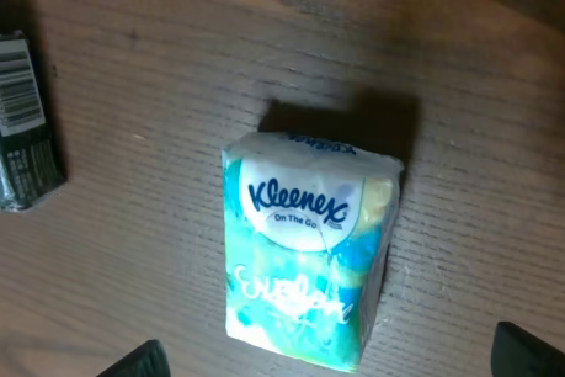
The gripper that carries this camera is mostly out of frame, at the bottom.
Q: Measure the sideways offset of the small barcode located at (4, 56) from the jaws. Measure in inches.
A: left 4.2 inches
Q: Along the approach direction, how far is the small barcode located at (4, 56) past the fingertips in inches?
A: 2.8 inches
Q: Does the robot need to move its hand up or down, as its camera sees things, to point at the small barcode located at (4, 56)?
A: up
